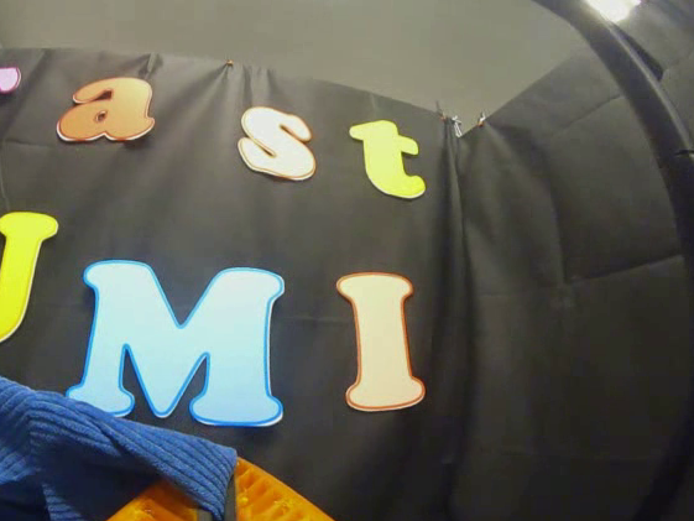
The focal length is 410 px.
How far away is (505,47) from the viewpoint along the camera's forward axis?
221.7 centimetres

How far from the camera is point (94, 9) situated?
161.4 centimetres

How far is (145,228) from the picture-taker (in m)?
0.643

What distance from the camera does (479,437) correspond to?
2.219 ft

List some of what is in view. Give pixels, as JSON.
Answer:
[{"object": "smaller light", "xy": [610, 1]}]

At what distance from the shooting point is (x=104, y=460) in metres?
0.100

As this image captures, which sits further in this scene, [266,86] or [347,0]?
[347,0]

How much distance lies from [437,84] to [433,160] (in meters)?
2.045

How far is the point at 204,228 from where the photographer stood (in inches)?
27.05

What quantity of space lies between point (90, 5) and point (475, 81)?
2649 mm

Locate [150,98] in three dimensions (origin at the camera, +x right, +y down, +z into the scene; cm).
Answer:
(-42.5, -44.1, 77.1)

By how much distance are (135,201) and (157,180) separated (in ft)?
0.226

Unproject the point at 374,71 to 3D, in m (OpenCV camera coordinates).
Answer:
(0.293, -1.491, 2.536)

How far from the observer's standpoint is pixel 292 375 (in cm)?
63.0

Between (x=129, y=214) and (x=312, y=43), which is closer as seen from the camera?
(x=129, y=214)

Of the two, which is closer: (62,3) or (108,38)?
(62,3)

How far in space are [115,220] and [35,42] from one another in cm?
253.2

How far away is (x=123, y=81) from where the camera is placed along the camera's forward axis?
761 mm
